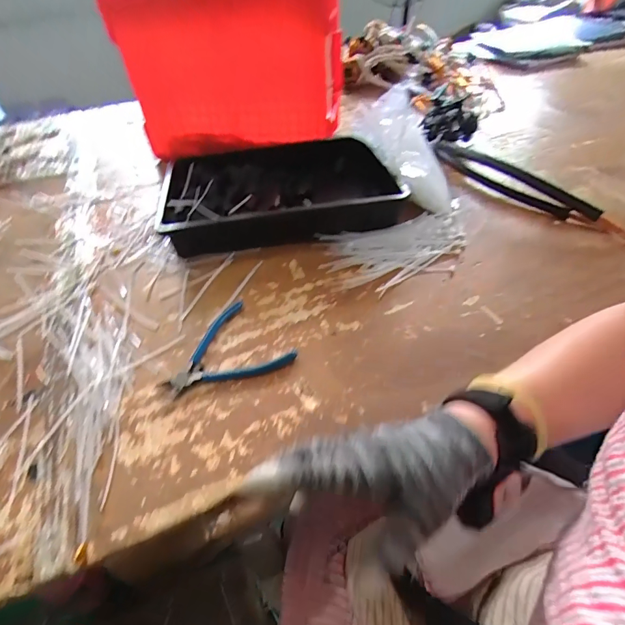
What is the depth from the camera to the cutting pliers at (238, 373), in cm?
45.3
